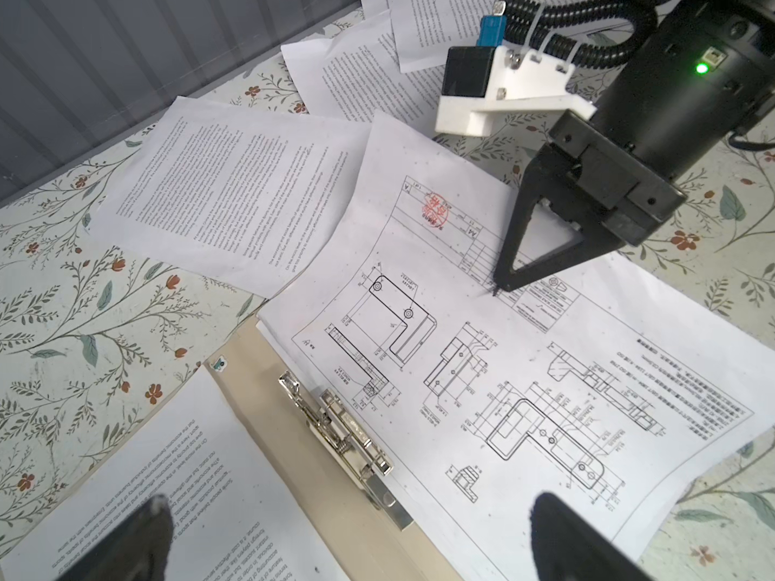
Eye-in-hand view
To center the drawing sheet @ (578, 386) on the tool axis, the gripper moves 16.8 cm to the right and 7.9 cm down.
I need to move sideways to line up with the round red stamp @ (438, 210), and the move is 7.6 cm to the right.
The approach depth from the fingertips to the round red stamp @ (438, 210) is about 24.0 cm.
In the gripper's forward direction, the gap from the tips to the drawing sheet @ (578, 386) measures 14.9 cm.
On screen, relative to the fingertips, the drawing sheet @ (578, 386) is higher.
